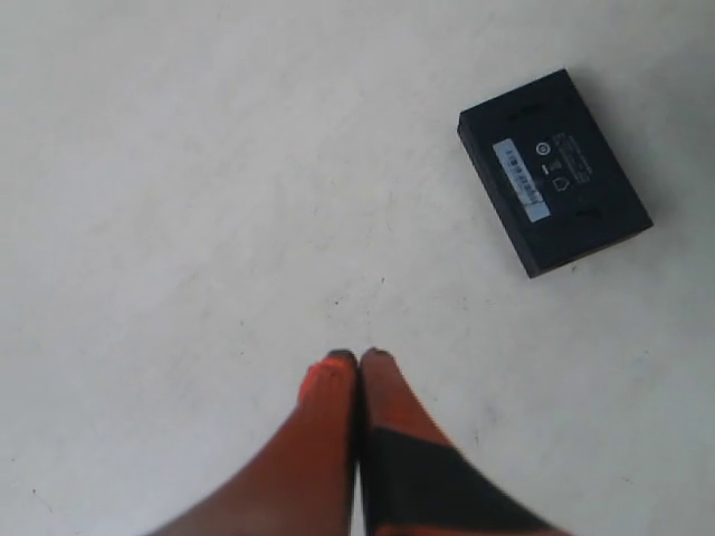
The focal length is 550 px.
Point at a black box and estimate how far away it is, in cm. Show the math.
Pixel: (560, 190)
Edge pixels: (512, 91), (591, 251)
Apparent span = √((591 − 512)² + (251 − 91)²) = 178 px
Real span ≈ 8.0 cm
Distance = focal length × real span ÷ apparent span = 550 × 8.0 ÷ 178 = 24.7 cm
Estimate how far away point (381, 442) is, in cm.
8.1
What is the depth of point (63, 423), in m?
0.26
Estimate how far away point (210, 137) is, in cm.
28.8
